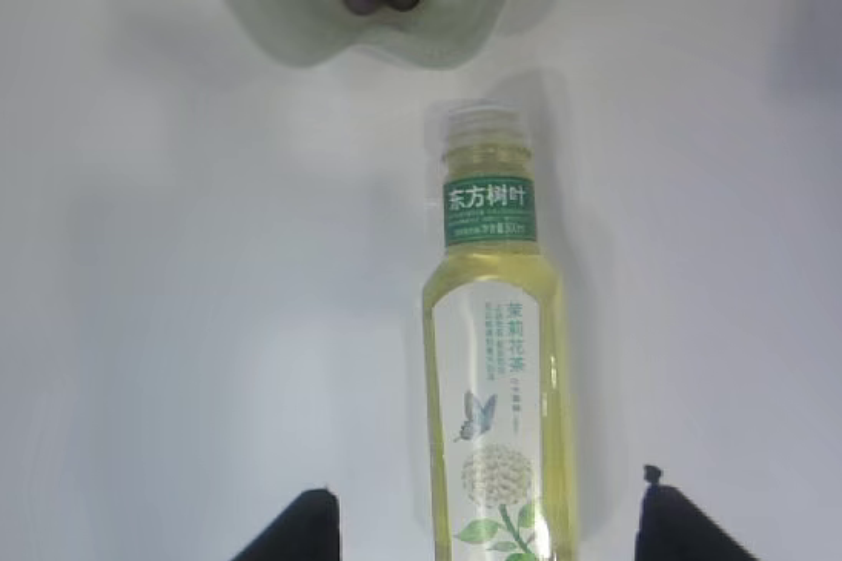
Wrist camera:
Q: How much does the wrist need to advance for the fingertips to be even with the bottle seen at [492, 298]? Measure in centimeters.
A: 19.3
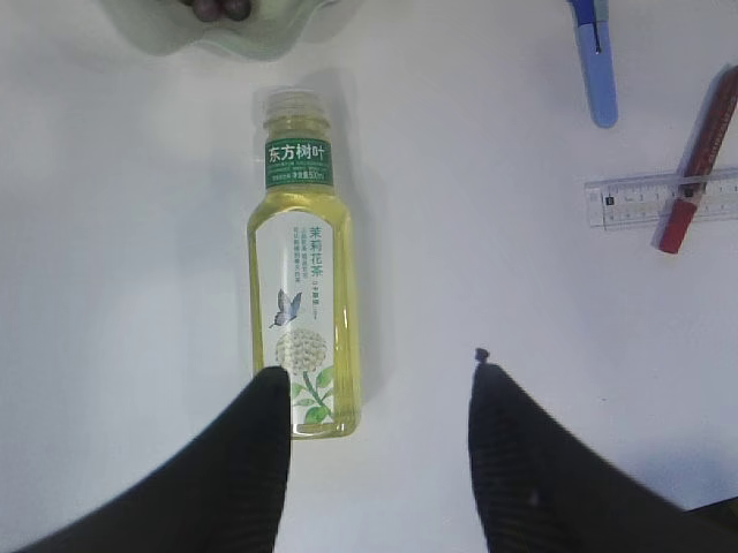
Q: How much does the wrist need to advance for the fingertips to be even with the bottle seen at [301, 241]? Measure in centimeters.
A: 20.1
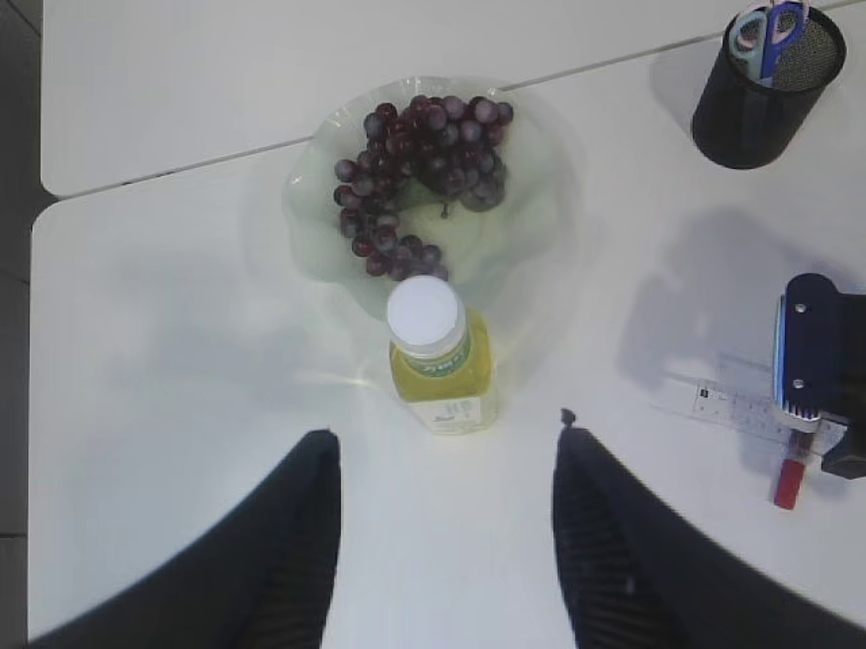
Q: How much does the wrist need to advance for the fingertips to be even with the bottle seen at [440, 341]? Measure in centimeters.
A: 20.4
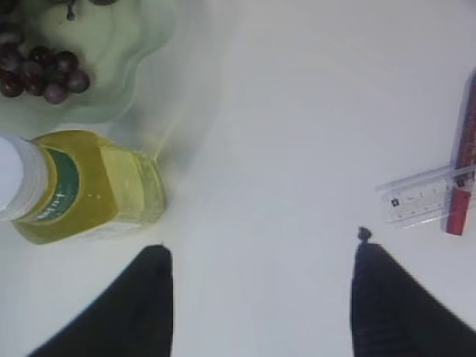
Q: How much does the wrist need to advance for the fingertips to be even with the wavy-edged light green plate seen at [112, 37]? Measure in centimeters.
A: 36.8
